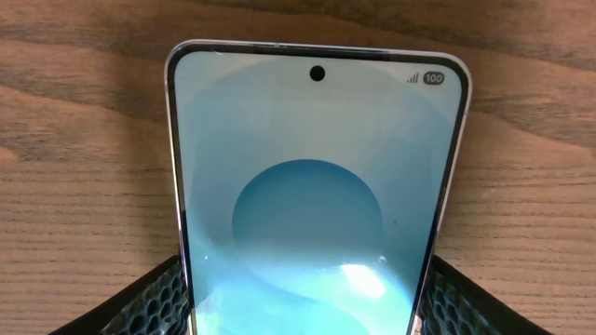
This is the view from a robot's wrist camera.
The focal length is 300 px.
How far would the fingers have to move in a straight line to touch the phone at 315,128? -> The fingertips are 4.9 cm from the phone at 315,128.
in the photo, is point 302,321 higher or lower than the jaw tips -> Point 302,321 is lower in the photo.
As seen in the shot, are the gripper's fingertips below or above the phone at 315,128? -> In the shot, the gripper's fingertips are below the phone at 315,128.
